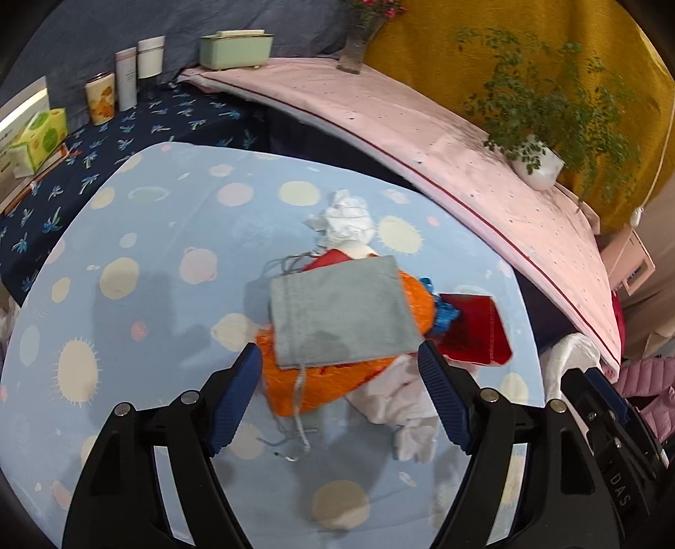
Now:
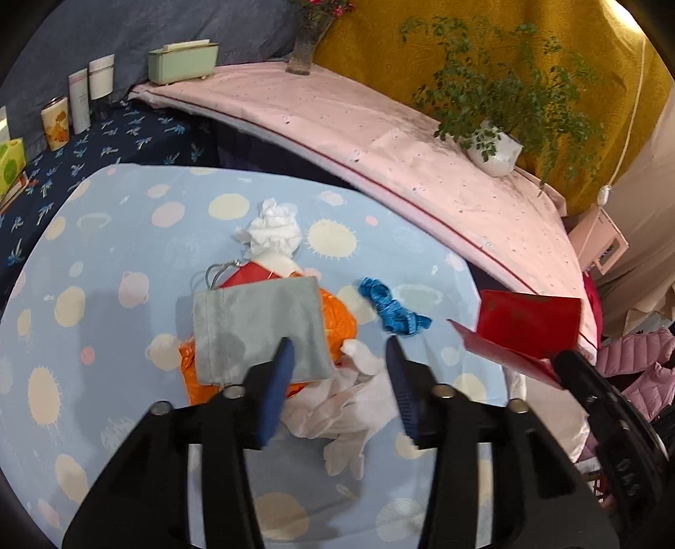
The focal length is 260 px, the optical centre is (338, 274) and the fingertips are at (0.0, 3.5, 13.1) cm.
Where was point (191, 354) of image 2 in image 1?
[270, 335]
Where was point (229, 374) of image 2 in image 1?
[310, 358]
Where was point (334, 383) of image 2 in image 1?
[411, 370]
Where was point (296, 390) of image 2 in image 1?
[372, 376]
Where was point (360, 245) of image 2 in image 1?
[425, 244]
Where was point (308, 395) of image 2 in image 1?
[385, 381]
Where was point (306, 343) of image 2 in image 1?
[392, 326]
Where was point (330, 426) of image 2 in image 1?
[410, 411]
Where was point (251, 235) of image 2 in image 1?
[329, 223]
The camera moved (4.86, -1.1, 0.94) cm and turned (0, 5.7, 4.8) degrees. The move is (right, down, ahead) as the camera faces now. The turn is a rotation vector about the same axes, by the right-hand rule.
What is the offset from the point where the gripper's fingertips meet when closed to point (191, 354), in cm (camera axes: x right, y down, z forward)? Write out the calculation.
Same point in image 1: (270, 335)
Lens distortion: too large to triangulate
Estimated depth ≈ 15.6 cm
Right of the camera ≈ -10.3 cm
Down from the camera ≈ 5.6 cm
From the fingertips = (right, down, depth) - fingertips = (-10.3, 5.6, 15.6) - (0.0, 3.5, 13.1) = (-10.3, 2.1, 2.5) cm
Between the fingers? no
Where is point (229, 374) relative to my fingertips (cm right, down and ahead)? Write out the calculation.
Same point in image 1: (310, 358)
Lens distortion: too large to triangulate
Estimated depth ≈ 14.6 cm
Right of the camera ≈ -6.9 cm
Down from the camera ≈ 6.3 cm
From the fingertips = (right, down, depth) - fingertips = (-6.9, 6.3, 14.6) - (0.0, 3.5, 13.1) = (-6.9, 2.8, 1.5) cm
Between the fingers? no
